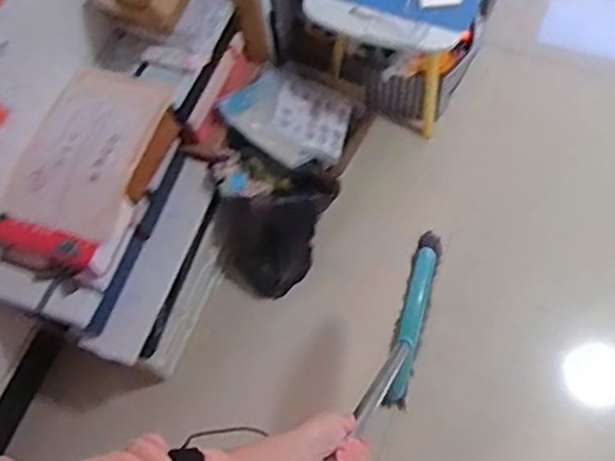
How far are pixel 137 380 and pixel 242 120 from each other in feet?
2.159

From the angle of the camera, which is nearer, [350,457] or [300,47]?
[350,457]

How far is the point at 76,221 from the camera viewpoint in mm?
1190

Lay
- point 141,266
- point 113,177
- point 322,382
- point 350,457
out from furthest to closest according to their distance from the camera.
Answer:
point 322,382
point 141,266
point 113,177
point 350,457

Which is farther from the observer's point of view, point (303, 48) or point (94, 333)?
point (303, 48)

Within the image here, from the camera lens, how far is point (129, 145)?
47.09 inches

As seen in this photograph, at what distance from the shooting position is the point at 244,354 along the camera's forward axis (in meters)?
1.564

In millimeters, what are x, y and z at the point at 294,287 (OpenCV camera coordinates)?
(-32, 139, 1568)

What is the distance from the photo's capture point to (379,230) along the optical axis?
1656 mm

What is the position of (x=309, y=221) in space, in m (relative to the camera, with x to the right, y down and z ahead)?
(0.004, -0.019, 1.426)

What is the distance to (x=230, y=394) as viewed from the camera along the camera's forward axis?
5.086 feet

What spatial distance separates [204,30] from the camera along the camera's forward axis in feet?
4.428

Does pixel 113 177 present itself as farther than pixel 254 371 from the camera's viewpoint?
No

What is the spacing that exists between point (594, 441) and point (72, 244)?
1.434m

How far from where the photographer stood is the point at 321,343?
1.552m

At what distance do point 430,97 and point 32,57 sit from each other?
3.108 ft

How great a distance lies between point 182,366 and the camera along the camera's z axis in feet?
5.044

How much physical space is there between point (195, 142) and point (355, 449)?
3.448 feet

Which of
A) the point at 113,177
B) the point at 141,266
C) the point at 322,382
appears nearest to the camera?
the point at 113,177

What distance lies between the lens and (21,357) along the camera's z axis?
139.7 cm

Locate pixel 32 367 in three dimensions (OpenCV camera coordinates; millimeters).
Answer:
(-602, 301, 1416)

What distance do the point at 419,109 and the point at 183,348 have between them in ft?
2.783

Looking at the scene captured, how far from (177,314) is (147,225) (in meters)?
0.217
